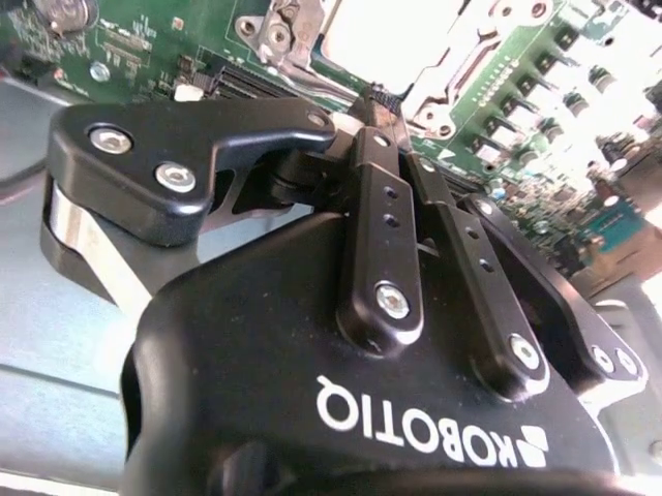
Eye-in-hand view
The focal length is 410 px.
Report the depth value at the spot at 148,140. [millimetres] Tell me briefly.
I'd say 74 mm.

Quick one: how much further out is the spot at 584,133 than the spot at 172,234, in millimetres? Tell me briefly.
Roughly 112 mm.

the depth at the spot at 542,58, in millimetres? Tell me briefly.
Roughly 161 mm.

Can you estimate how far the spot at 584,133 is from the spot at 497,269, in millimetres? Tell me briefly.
The distance is about 138 mm.

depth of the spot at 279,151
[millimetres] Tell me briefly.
Looks like 102 mm.

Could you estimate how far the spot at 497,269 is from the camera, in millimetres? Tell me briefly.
Its depth is about 84 mm.

